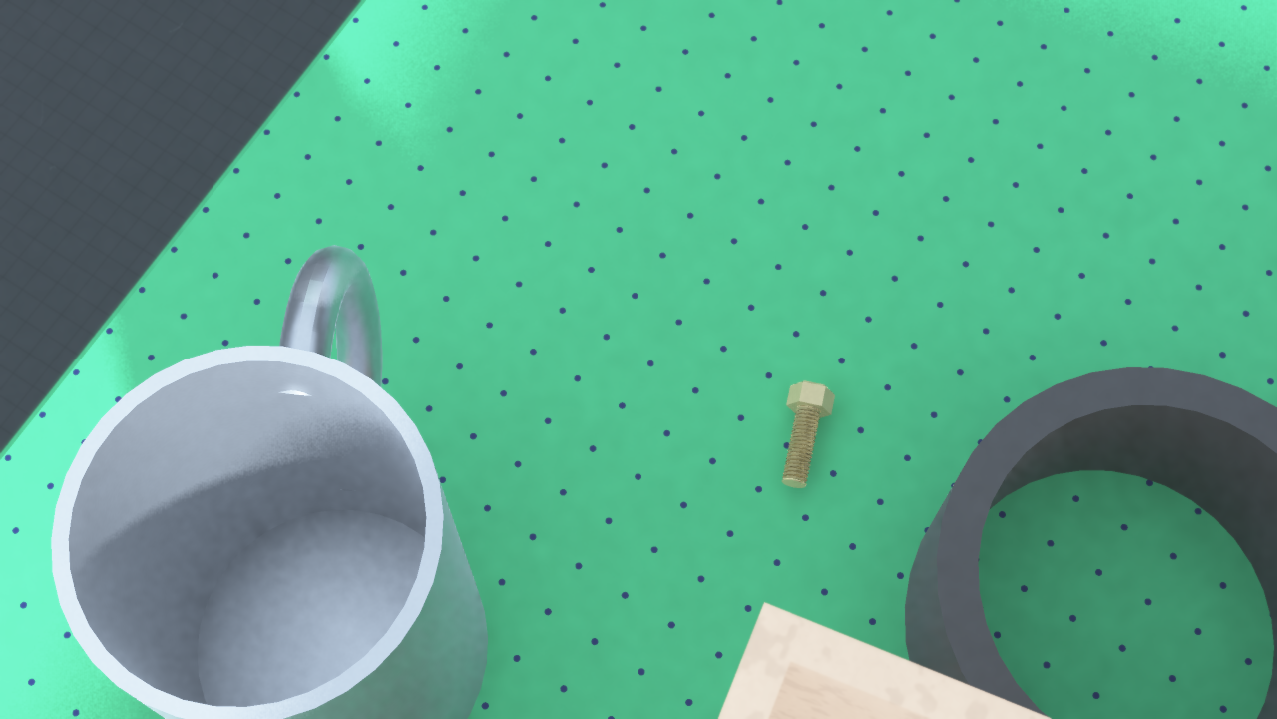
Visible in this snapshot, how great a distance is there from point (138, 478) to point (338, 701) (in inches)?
2.61

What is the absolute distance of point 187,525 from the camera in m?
0.39

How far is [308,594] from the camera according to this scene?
421mm

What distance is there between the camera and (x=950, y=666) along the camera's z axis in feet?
1.24

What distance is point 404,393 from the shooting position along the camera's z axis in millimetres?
442

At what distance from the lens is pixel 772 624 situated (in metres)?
0.20

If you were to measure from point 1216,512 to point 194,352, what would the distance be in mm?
245

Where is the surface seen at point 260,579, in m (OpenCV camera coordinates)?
(-0.087, 0.050, 0.422)

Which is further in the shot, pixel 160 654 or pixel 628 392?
pixel 628 392

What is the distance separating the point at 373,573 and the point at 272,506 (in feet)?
0.09

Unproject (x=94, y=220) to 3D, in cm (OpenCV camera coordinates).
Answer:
(-39.5, -10.1, 133.7)

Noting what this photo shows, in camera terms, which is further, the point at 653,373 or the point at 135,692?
the point at 653,373

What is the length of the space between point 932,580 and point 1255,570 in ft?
0.30

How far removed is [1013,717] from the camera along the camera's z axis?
0.646 ft

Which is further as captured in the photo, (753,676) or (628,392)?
(628,392)

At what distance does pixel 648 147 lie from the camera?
46.5cm

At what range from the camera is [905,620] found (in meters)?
0.42

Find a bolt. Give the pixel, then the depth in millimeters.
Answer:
(804, 427), 432 millimeters
